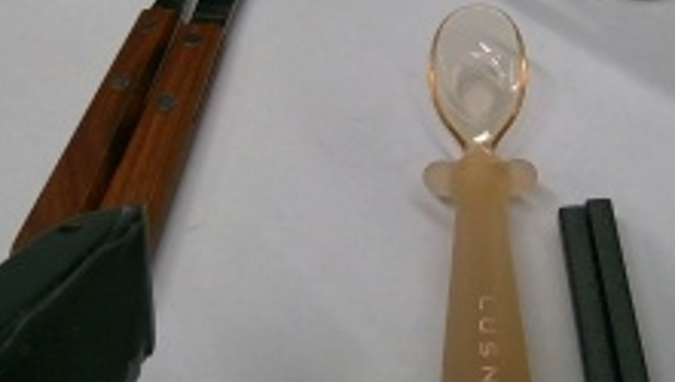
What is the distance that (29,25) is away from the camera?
24.0cm

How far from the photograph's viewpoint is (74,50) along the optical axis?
0.23 m

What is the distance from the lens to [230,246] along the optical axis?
0.17 metres

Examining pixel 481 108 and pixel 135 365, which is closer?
pixel 135 365

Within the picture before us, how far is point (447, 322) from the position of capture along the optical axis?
13.3 cm

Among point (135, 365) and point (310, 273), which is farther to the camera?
point (310, 273)

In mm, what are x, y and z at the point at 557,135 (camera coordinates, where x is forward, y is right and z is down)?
(175, 59, -15)

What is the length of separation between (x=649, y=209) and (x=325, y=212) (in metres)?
0.08

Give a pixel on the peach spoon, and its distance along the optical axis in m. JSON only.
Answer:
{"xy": [487, 319], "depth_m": 0.129}

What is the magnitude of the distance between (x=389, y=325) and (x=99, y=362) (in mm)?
85

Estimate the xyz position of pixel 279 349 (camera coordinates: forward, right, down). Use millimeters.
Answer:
(148, -12, 35)

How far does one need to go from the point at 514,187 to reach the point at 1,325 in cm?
12.3

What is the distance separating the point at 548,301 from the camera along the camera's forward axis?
146 mm

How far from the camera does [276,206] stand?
17.3 cm

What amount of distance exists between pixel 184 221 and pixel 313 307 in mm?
44

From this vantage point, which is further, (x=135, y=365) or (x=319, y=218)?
(x=319, y=218)

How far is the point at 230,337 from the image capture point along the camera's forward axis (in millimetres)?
152

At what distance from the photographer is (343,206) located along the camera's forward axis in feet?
0.56
